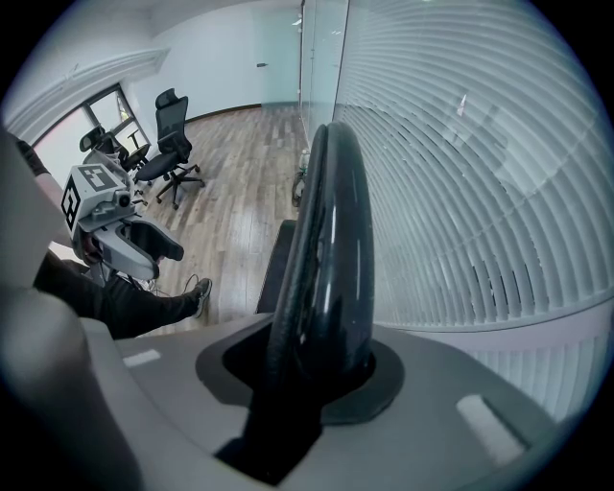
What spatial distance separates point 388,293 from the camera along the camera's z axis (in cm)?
44.9

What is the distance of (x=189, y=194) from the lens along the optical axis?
1408mm

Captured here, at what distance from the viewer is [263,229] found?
3.904 ft

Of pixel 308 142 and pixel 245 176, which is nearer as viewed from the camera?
pixel 245 176

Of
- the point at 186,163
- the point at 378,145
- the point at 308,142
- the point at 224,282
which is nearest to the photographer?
the point at 378,145

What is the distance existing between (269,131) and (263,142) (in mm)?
460

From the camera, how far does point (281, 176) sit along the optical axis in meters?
1.52

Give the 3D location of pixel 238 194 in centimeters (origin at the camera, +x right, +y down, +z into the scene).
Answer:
(-70.5, -50.7, 138.7)

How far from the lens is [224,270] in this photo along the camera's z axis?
101.1 centimetres

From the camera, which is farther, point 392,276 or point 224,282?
point 224,282

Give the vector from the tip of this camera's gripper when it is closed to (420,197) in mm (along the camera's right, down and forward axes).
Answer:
(285, -163, 180)

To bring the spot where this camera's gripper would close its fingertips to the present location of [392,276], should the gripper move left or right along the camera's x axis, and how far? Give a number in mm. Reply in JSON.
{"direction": "right", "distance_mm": 291}

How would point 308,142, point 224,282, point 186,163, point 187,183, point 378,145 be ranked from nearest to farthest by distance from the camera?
point 378,145 → point 224,282 → point 186,163 → point 187,183 → point 308,142

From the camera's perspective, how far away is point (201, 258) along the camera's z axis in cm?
104.8

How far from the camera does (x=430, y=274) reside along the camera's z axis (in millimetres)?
272

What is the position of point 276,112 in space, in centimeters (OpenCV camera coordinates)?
(-70.7, -316.7, 276.9)

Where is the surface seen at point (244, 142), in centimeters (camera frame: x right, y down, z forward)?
(-100.8, -164.1, 197.4)

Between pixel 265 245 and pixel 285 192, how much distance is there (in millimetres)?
610

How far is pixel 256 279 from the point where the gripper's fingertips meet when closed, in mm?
977

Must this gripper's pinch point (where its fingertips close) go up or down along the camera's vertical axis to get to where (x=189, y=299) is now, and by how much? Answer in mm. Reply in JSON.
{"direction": "down", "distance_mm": 311}

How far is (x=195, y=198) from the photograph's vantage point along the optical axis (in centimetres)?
136.6

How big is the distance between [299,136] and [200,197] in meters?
1.77

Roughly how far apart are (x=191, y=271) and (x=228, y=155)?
1720 mm

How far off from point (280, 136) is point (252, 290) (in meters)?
2.34

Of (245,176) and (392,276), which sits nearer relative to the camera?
(392,276)

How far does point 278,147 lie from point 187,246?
5.759 feet

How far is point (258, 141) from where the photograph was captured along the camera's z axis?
197.0 centimetres
